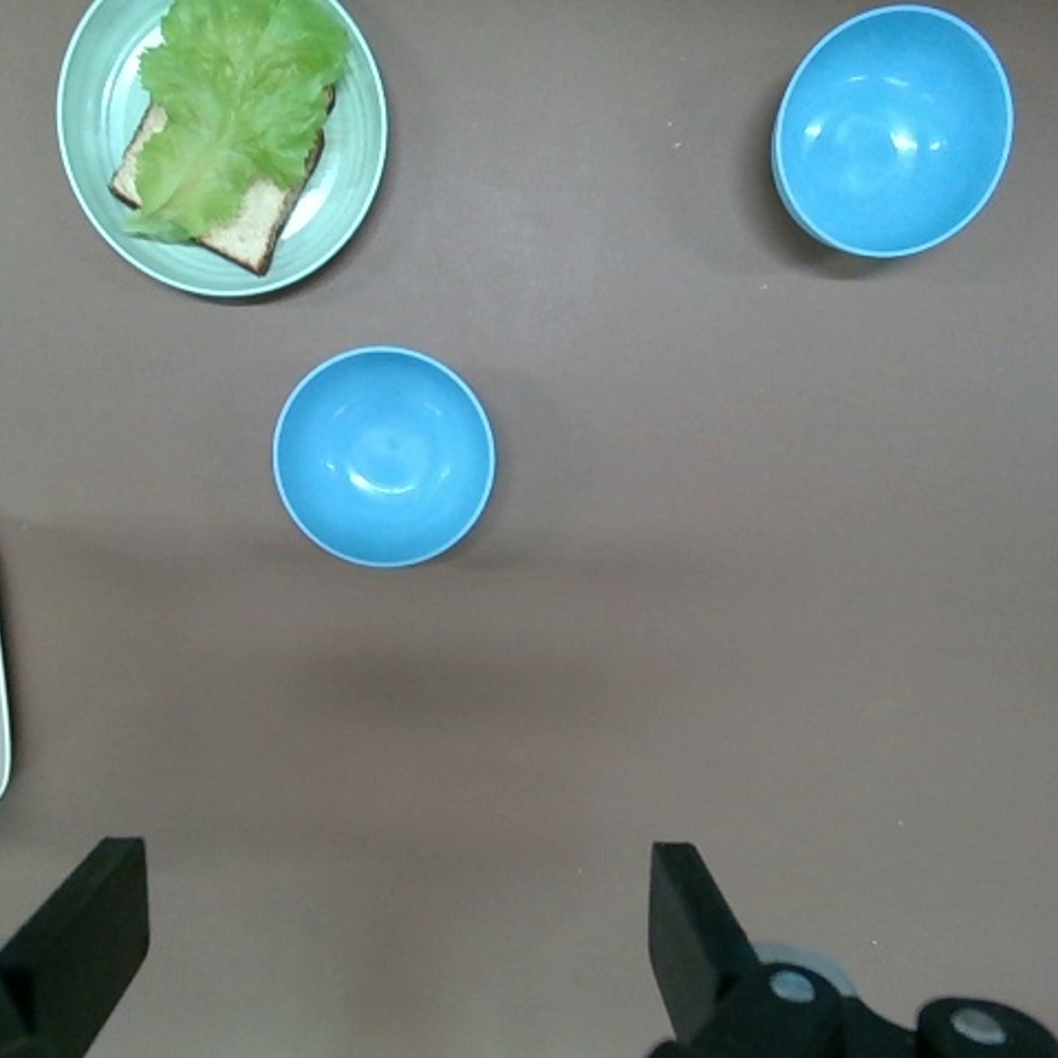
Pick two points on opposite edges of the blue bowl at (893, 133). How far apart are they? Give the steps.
True span ≈ 13.5 cm
Edge pixels: (784, 94), (1004, 167)
Apparent span = √((1004 − 784)² + (167 − 94)²) = 232 px
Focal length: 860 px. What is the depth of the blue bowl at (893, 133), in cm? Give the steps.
Distance from the camera = focal length × true span ÷ apparent span = 860 × 13.5 ÷ 232 = 50.0 cm
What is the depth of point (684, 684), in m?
0.597
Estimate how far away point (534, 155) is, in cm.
53.5
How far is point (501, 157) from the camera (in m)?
0.535
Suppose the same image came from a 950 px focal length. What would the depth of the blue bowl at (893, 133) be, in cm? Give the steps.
Distance from the camera = focal length × true span ÷ apparent span = 950 × 13.5 ÷ 232 = 55.3 cm
